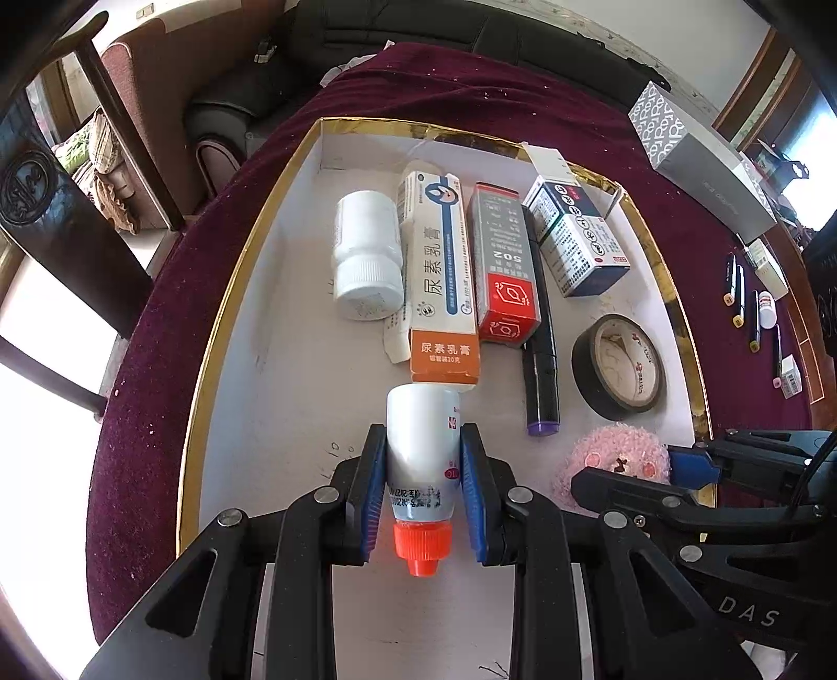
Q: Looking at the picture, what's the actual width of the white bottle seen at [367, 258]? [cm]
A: 2.9 cm
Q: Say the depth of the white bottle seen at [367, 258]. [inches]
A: 4.9 in
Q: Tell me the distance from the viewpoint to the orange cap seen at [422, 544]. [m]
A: 0.096 m
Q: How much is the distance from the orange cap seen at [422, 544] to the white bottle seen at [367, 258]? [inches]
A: 4.3 in
